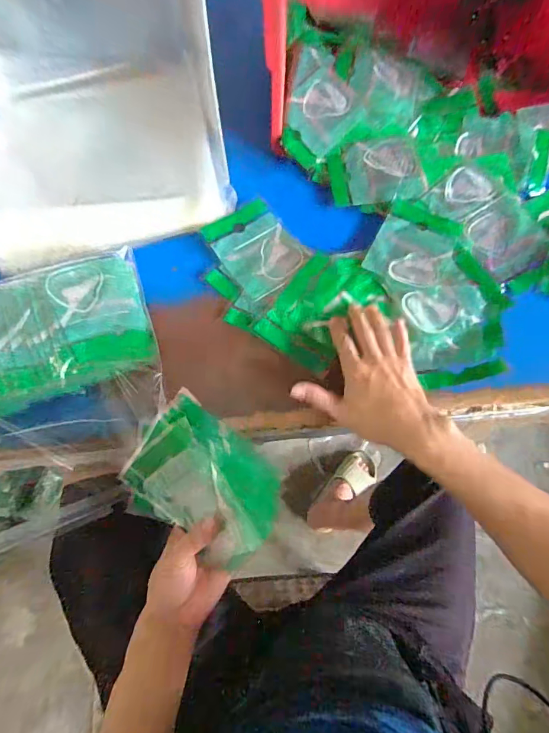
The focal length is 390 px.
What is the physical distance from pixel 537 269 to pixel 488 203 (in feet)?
0.389

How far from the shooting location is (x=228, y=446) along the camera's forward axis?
1.249ft

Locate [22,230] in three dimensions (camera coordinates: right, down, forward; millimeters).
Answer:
(-343, -185, 535)

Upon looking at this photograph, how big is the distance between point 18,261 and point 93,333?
0.201 m

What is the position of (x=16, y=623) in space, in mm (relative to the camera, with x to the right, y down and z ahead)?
(-655, 652, 999)

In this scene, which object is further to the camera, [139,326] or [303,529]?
[303,529]

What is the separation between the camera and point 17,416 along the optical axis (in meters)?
0.403

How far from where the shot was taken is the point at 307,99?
0.584 meters

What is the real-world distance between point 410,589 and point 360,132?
0.669 m

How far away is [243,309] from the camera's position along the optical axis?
1.619 feet

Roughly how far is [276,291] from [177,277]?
0.128 metres

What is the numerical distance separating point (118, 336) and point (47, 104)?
50.0 cm

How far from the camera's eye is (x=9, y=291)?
422mm

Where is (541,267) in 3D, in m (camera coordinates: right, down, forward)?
(0.353, -0.131, 0.521)

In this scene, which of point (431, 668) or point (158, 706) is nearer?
point (158, 706)

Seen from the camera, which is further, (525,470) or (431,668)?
(525,470)

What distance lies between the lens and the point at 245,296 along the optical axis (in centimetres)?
50.2

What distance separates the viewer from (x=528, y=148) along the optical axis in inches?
23.07

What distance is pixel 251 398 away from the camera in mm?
449

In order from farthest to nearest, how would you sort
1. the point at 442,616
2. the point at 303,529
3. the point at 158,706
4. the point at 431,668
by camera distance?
the point at 303,529, the point at 442,616, the point at 431,668, the point at 158,706

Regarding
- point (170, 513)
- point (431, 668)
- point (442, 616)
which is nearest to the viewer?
point (170, 513)

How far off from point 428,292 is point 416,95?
13.14 inches

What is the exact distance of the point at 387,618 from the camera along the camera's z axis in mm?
520
